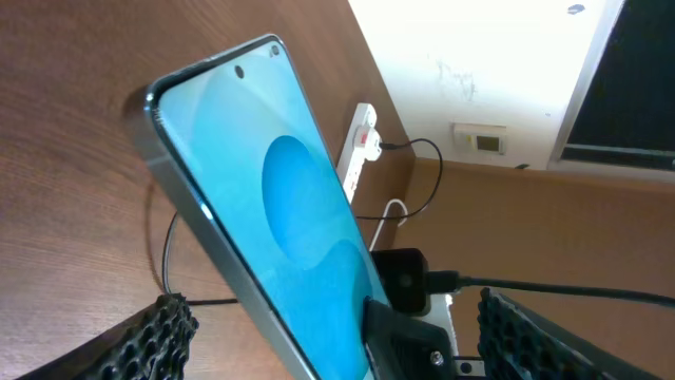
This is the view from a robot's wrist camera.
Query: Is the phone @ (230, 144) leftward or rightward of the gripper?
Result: left
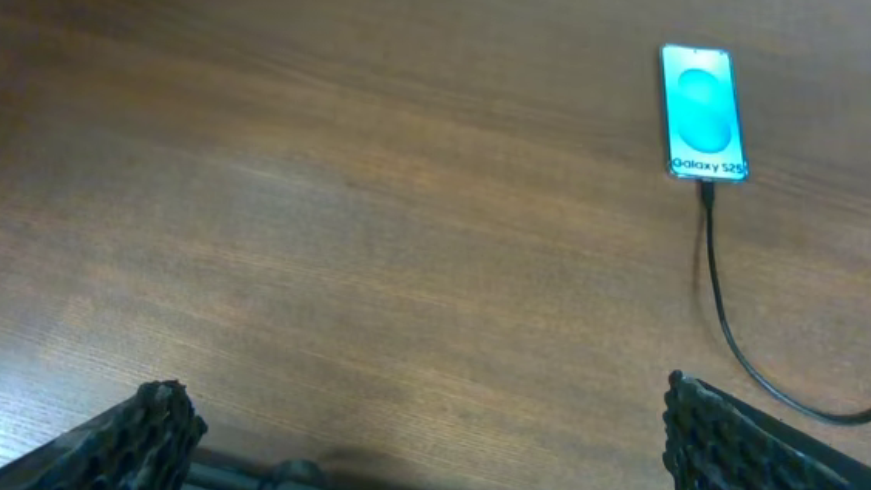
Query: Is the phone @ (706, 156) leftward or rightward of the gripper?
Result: right
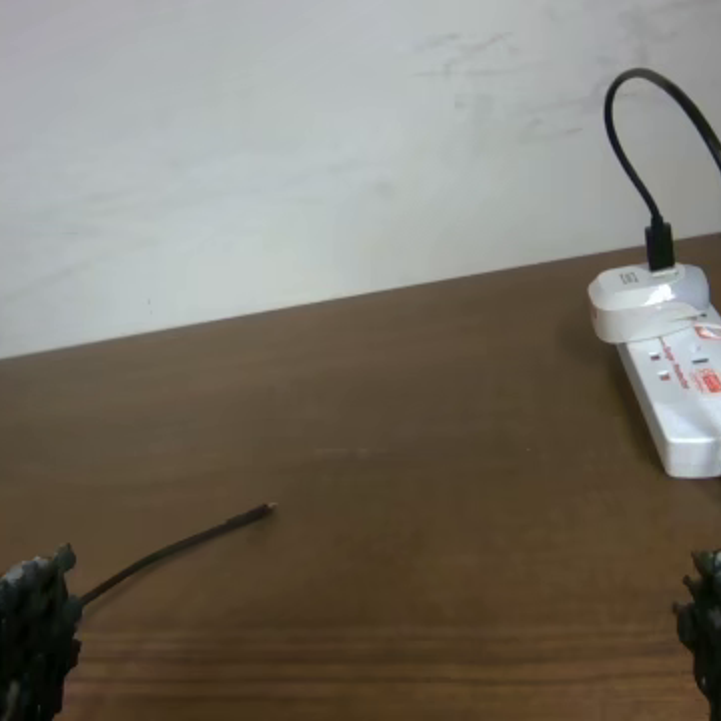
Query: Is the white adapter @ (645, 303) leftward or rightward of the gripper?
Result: right
